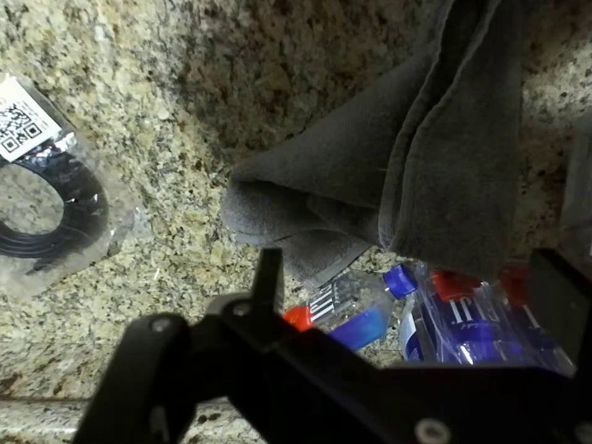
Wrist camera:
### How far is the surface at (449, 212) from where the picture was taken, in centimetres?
32.0 cm

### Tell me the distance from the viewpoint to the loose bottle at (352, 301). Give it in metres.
0.461 m

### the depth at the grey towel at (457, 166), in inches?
12.9 in

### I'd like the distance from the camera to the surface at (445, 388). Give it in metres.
0.089 m

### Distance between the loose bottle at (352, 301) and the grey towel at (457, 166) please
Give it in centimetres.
19.1 cm

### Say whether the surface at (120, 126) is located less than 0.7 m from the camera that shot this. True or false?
True

